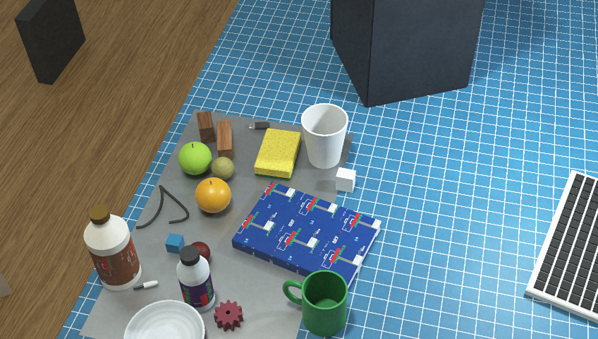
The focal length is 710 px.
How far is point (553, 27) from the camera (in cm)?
164.8
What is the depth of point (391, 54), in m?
1.39
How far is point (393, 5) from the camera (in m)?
1.30
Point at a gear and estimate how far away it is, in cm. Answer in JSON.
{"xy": [228, 316], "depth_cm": 112.3}
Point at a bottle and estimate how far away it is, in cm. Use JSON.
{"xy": [111, 249], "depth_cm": 110.2}
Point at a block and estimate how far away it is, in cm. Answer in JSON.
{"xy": [224, 139], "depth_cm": 137.8}
